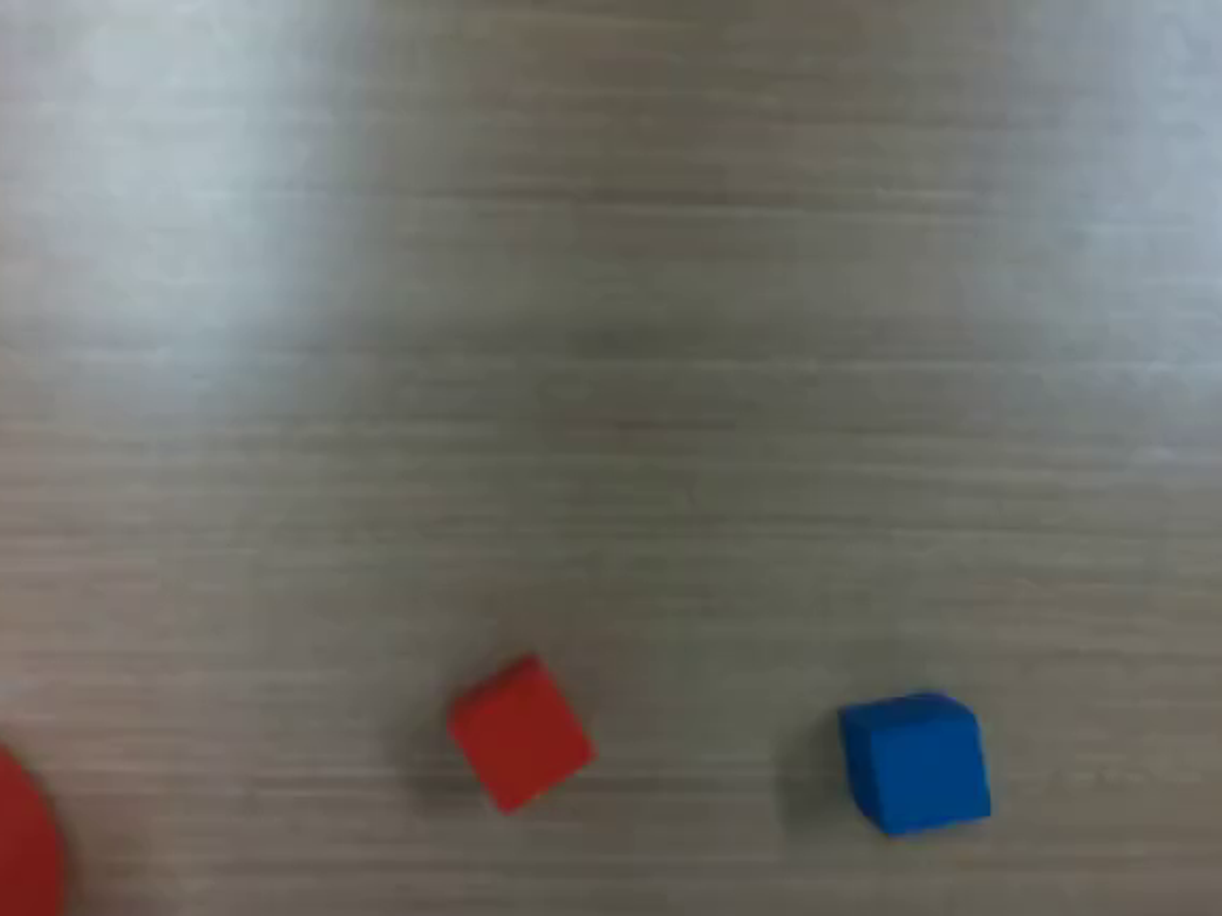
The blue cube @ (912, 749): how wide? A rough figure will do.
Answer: 3 cm
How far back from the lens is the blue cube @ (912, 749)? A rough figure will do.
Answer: 30 cm
